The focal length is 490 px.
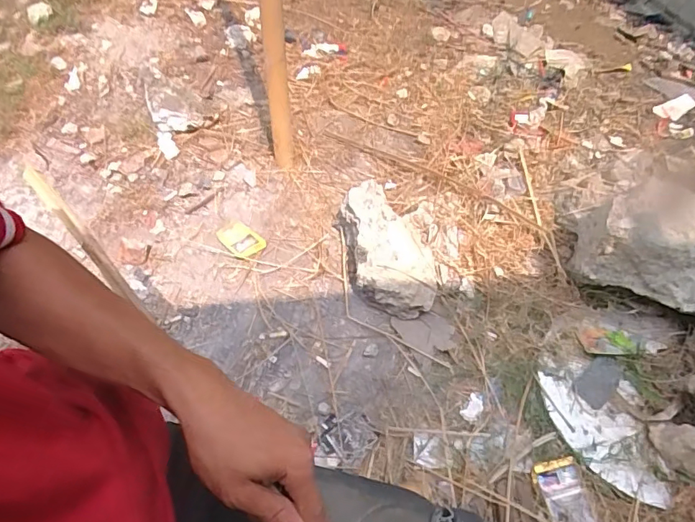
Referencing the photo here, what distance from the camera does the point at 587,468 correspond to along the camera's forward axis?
29.83 inches

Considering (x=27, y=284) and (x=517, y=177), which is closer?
(x=27, y=284)

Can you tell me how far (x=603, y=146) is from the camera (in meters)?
1.28

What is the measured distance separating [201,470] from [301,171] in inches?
35.91

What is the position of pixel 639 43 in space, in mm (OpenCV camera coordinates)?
(1011, -751, 1601)

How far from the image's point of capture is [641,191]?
2.921ft

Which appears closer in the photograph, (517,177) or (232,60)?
(517,177)

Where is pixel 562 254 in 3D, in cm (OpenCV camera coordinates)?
(48.9, -1.6, 107.4)

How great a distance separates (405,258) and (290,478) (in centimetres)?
62.2

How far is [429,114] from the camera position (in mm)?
1346

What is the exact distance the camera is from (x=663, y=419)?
78.6 centimetres

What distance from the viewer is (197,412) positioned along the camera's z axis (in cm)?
35.7

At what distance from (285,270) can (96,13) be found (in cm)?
105.0

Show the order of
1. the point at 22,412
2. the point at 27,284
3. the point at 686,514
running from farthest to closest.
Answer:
the point at 686,514
the point at 27,284
the point at 22,412

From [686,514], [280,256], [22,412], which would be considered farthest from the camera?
[280,256]

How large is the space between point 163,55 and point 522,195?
3.482 ft

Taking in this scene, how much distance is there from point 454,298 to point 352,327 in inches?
8.69

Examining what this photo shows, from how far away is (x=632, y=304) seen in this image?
92.2cm

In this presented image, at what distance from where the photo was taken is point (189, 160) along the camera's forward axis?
119.0cm

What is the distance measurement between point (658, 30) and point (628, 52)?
0.692ft

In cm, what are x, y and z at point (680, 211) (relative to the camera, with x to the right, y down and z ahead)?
(58.9, -8.8, 82.1)

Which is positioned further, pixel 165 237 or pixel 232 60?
pixel 232 60

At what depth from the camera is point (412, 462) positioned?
78.9 cm
